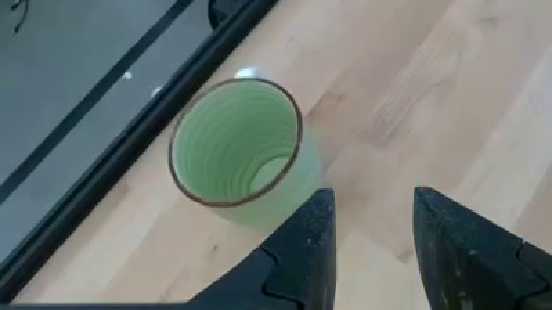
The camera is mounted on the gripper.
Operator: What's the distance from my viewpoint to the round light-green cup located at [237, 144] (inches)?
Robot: ~13.2 in
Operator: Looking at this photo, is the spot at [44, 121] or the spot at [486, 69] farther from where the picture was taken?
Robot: The spot at [44, 121]
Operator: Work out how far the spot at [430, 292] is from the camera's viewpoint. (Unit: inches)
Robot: ~3.6 in
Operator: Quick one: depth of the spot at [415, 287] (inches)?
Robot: ~12.0 in
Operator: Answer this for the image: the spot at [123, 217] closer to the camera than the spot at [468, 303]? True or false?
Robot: False
